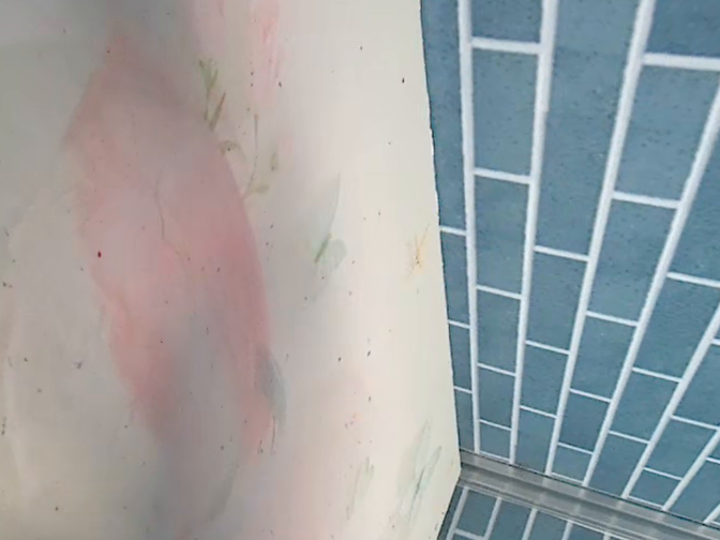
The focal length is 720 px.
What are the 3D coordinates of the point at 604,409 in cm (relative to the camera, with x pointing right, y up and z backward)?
(21.7, -12.6, -68.9)

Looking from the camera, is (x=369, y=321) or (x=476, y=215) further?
(x=476, y=215)

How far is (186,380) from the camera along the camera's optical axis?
230mm

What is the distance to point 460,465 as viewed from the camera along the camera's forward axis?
32.74 inches

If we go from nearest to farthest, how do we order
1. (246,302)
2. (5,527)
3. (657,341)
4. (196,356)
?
(5,527), (196,356), (246,302), (657,341)

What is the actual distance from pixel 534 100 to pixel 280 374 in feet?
0.722

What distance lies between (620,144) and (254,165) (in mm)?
260

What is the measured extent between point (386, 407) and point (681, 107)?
21.3 centimetres

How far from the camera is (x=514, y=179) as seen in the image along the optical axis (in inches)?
19.33

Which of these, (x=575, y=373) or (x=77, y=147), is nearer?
(x=77, y=147)

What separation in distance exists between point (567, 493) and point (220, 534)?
668 millimetres

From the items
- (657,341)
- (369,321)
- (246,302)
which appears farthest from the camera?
(657,341)

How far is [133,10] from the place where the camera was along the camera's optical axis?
0.593ft

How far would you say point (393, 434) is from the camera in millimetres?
506

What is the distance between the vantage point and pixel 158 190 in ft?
0.657

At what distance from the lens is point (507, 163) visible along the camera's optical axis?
0.482 metres

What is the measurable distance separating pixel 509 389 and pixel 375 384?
0.321 m

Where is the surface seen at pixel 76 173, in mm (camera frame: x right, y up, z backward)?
(-67, 20, -168)

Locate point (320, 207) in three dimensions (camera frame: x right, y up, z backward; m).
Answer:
(-0.018, 0.021, -0.307)

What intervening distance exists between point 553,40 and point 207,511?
27.7 cm

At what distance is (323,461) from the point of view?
37.8cm

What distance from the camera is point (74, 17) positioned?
16.2 centimetres

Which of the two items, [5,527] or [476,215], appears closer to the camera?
[5,527]
